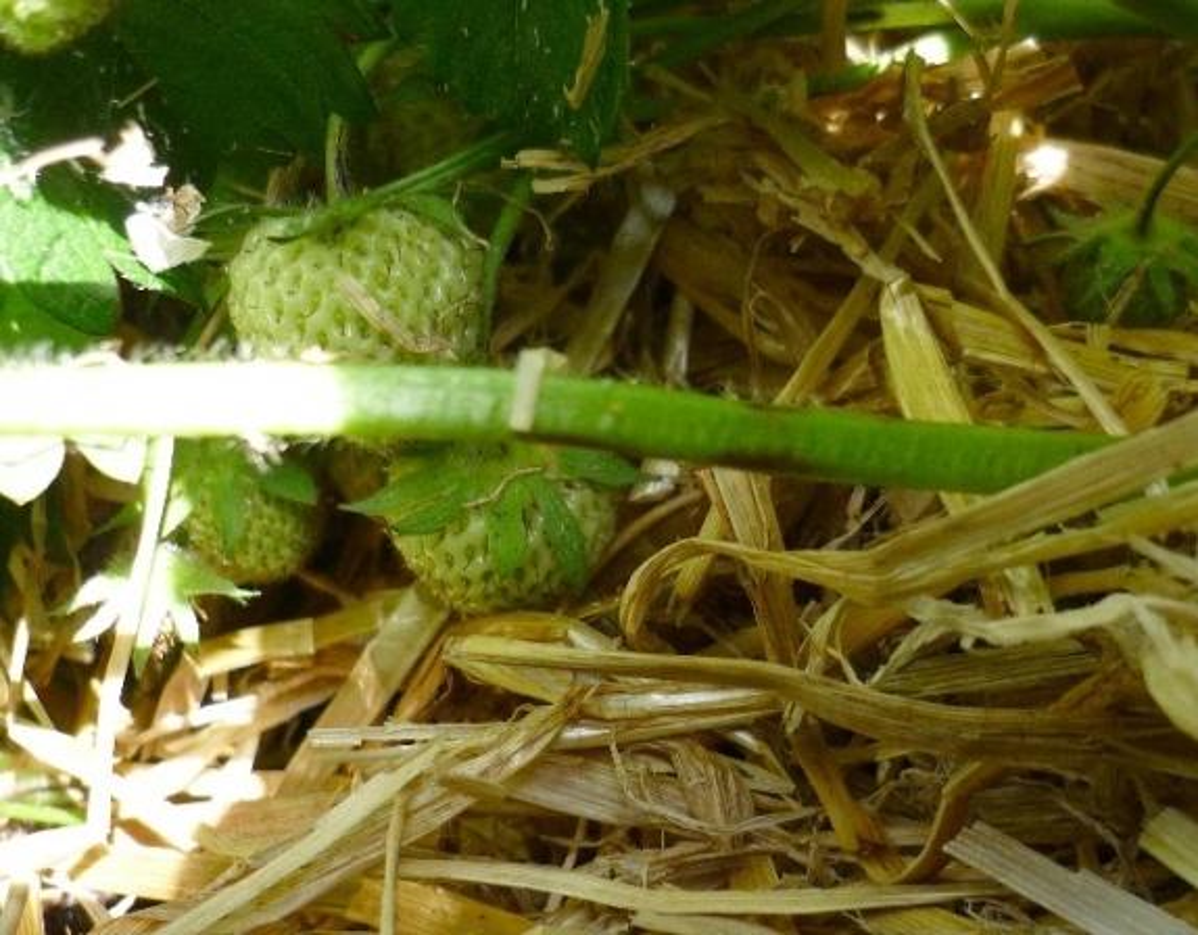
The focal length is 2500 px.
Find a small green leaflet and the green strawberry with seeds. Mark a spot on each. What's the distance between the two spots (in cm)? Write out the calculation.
Small green leaflet: at (422, 497), depth ≈ 26.0 cm
Green strawberry with seeds: at (501, 520), depth ≈ 26.0 cm
Offset across the image ≈ 0.9 cm
Depth offset = 26.0 − 26.0 = 0.0 cm
Straight-line distance = √(offset across the image² + depth offset²) = √(0.9² + 0.0²) = 0.9 cm
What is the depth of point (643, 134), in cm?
27.9
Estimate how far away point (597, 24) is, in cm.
24.6
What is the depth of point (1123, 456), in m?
0.213
